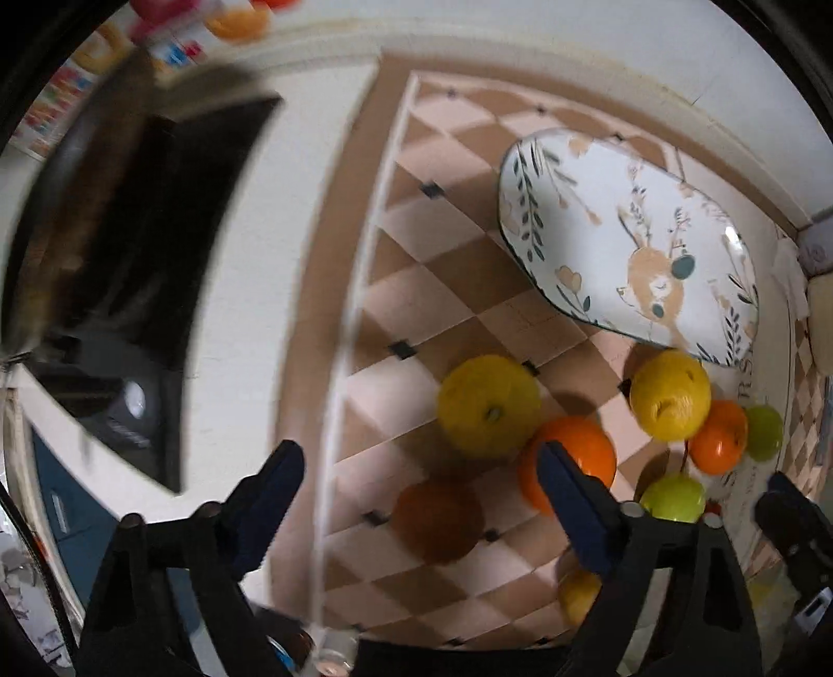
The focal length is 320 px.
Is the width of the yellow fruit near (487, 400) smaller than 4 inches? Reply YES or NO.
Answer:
YES.
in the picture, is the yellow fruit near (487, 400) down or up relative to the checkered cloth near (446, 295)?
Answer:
Down.
